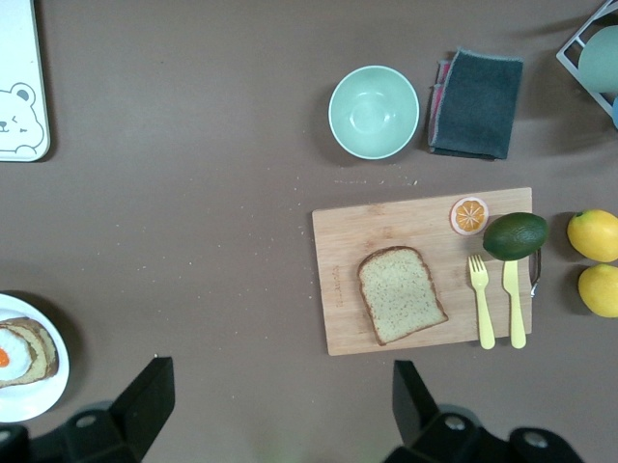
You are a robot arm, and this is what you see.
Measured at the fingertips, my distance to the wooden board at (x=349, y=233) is 41 centimeters.
